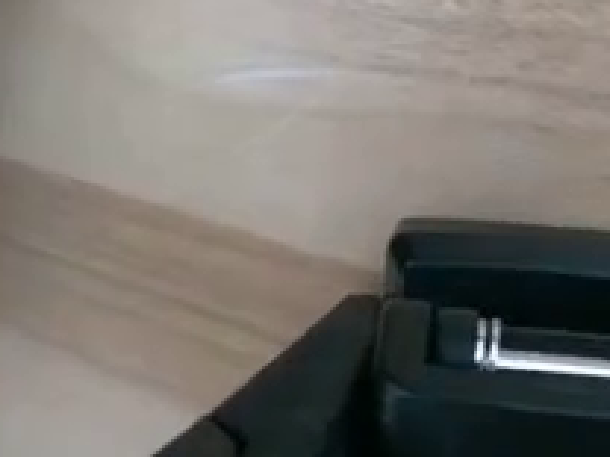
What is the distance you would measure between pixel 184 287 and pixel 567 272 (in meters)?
0.059

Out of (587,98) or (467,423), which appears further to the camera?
(587,98)

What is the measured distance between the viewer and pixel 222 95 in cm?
12.1

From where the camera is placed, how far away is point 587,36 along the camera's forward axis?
0.102 meters

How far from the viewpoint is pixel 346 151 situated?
116 millimetres

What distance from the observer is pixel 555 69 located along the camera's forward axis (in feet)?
0.341

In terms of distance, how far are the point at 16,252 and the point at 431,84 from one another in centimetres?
6.3

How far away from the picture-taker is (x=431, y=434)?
76 millimetres

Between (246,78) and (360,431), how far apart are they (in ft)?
0.170

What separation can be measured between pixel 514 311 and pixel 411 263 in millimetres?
10

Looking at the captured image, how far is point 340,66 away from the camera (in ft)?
0.371

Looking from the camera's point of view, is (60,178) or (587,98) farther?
(60,178)

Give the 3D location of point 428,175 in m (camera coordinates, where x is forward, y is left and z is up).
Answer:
(0.113, -0.015, 0.006)

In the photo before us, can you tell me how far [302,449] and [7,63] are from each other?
8.0cm

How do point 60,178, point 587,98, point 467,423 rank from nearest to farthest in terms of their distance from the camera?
point 467,423 → point 587,98 → point 60,178

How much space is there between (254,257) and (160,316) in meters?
0.017

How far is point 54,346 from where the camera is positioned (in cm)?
13.9

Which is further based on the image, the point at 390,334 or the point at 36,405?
the point at 36,405

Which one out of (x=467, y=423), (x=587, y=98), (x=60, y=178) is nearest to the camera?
(x=467, y=423)

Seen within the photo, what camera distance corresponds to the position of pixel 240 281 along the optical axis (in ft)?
0.415

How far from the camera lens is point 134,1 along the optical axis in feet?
0.399

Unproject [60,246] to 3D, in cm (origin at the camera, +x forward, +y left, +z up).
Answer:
(13.5, 3.2, -0.2)

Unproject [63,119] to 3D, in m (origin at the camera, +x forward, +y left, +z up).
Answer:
(0.129, 0.031, 0.014)
